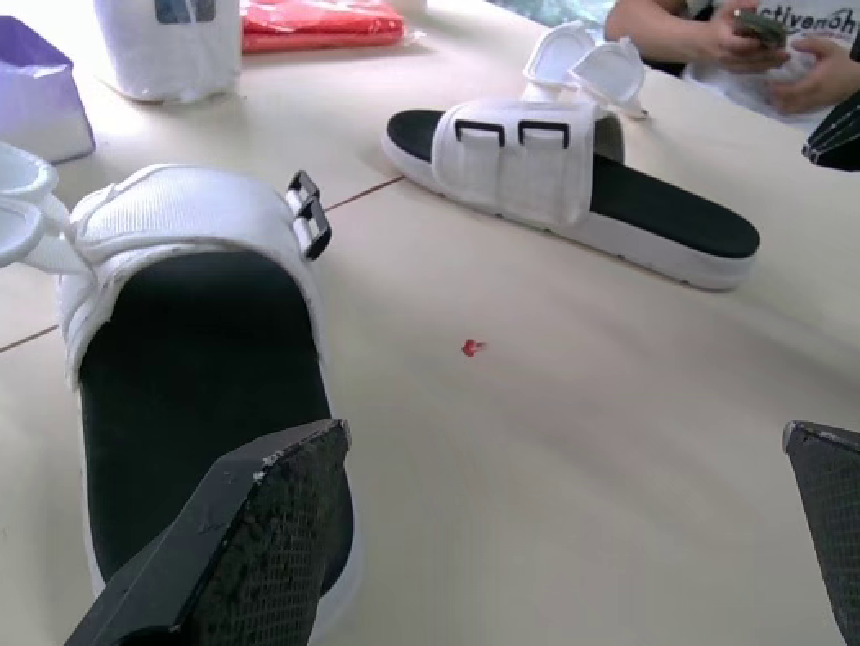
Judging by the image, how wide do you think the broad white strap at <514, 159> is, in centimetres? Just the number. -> 6.5
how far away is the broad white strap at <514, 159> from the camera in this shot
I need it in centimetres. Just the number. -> 38.0
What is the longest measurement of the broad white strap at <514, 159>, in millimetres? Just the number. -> 96
